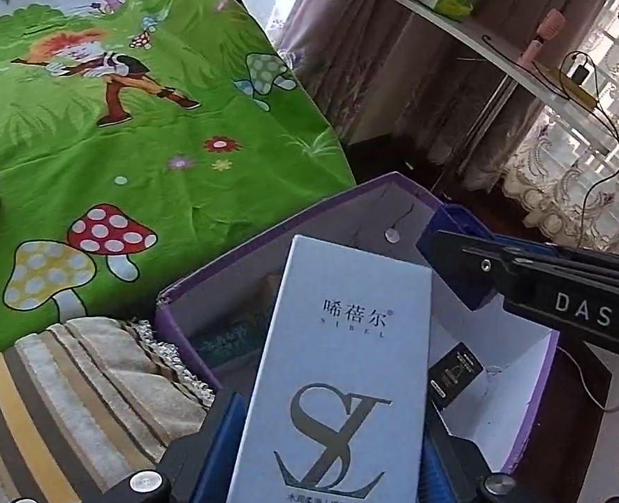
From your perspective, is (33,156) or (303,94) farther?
(303,94)

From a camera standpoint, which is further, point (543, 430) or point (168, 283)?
point (543, 430)

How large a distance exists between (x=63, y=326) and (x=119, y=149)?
0.191 m

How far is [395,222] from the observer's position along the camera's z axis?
18.85 inches

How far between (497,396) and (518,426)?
100 mm

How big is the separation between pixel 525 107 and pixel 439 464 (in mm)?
1675

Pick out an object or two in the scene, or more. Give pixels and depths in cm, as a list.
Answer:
- tall white box (342, 399): 9.3 cm

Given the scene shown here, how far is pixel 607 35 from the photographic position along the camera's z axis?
1.170 meters

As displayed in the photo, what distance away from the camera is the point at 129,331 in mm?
235

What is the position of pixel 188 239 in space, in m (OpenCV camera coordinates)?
(-0.085, -0.009, 0.297)

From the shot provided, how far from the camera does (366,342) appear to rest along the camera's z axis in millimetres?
102

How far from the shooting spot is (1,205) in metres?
0.256

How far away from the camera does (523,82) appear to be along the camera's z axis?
2.690ft

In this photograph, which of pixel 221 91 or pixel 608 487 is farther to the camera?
pixel 608 487

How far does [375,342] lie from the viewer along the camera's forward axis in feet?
0.335

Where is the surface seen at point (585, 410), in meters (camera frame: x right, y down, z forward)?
(0.920, 0.510, 1.147)

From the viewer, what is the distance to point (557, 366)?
1.248 m

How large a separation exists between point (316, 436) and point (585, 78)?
1.492m
